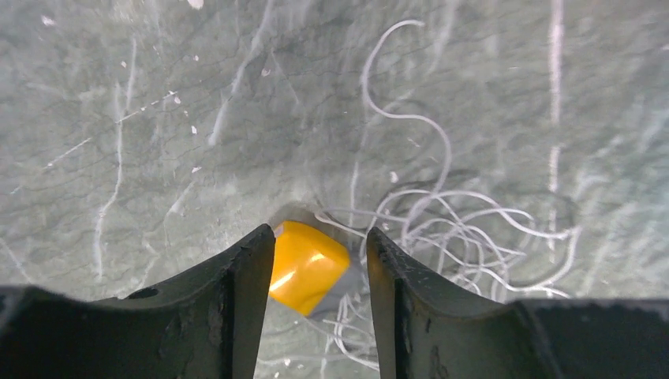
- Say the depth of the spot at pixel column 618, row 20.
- About 183 mm.
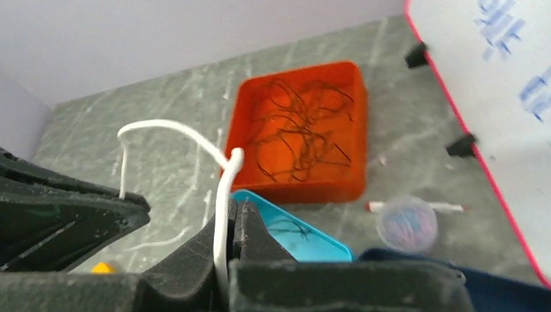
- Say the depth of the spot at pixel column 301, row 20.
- About 638 mm.
